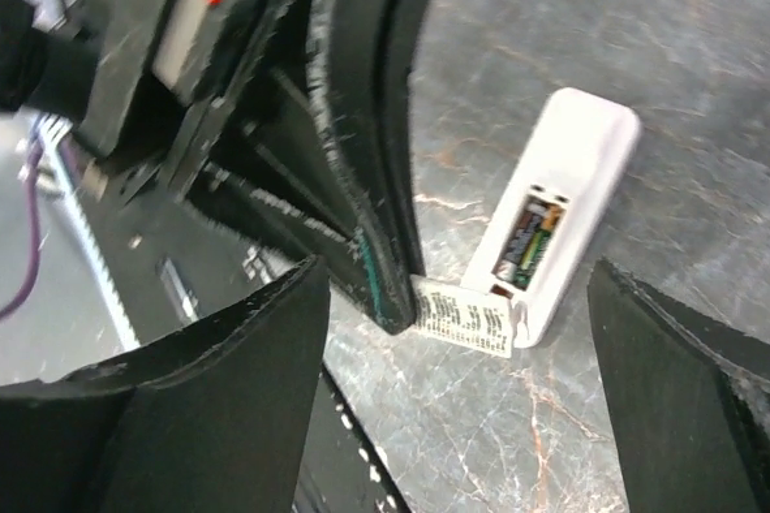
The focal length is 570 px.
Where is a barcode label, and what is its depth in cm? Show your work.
Position in the image: (461, 317)
Edges: (421, 307), (512, 328)
Apparent size = √((512 - 421)² + (328 - 307)²) = 93 px
Real size ≈ 3.0 cm
Distance = focal length × real size / apparent size = 570 × 3.0 / 93 = 18.4 cm
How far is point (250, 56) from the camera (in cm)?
12.2
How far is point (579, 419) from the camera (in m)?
0.28
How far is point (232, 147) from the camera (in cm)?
15.1
